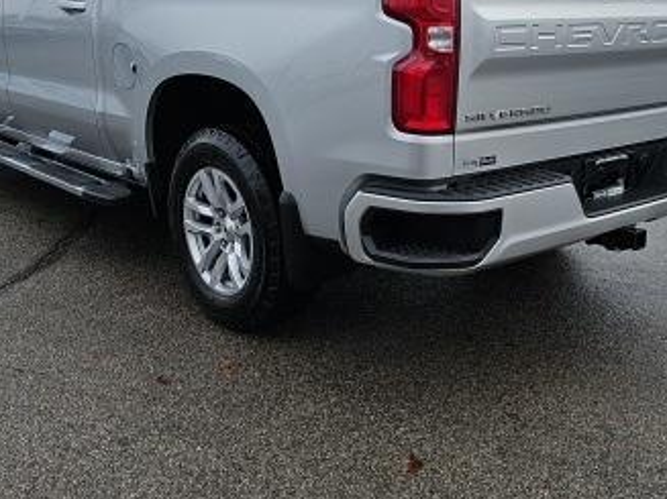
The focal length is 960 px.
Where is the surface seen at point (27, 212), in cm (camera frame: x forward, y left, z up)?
(612, 190, 24)

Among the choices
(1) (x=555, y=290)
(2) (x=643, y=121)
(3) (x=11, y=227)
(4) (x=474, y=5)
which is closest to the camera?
(4) (x=474, y=5)

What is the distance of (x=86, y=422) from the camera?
341 cm

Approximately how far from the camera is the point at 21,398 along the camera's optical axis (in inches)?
142

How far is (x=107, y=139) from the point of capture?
15.6 feet

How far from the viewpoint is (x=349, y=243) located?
10.8ft

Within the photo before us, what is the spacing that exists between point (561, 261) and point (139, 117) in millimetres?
2252

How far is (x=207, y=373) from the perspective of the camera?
3768 mm

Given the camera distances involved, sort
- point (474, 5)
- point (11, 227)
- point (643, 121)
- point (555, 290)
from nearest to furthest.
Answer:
point (474, 5) → point (643, 121) → point (555, 290) → point (11, 227)

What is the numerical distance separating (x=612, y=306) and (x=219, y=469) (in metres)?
2.12

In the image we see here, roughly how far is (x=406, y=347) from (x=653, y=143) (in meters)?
1.33

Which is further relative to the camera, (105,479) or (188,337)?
(188,337)

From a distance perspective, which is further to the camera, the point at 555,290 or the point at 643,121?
the point at 555,290

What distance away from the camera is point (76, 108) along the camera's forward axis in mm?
4945

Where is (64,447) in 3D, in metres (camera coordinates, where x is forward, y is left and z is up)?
(3.25, 0.87, -0.64)

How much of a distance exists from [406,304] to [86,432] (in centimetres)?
164

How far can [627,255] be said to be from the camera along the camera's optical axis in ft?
16.6

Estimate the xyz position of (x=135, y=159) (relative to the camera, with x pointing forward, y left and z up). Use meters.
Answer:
(4.57, 0.93, 0.43)

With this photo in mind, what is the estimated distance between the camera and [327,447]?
126 inches

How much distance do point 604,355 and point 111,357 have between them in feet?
6.51

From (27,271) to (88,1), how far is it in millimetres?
1403

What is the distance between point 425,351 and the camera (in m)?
3.93

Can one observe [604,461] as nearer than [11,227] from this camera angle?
Yes
